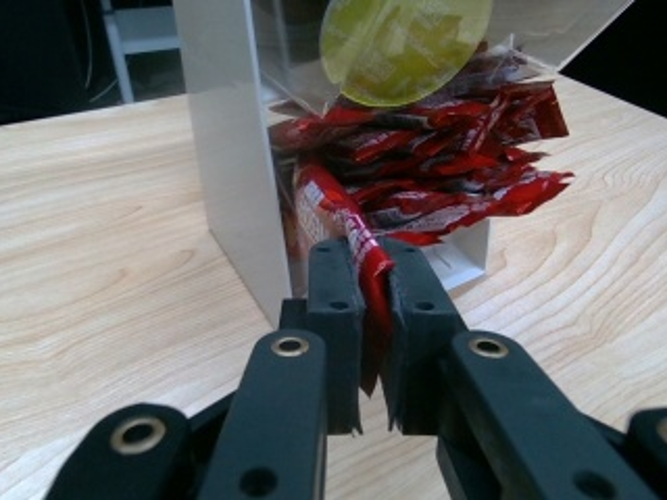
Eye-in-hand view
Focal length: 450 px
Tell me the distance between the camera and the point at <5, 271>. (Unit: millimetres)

265

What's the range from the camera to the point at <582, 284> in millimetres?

291

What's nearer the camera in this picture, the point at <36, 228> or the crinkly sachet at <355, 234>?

crinkly sachet at <355, 234>

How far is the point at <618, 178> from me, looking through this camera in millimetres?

394

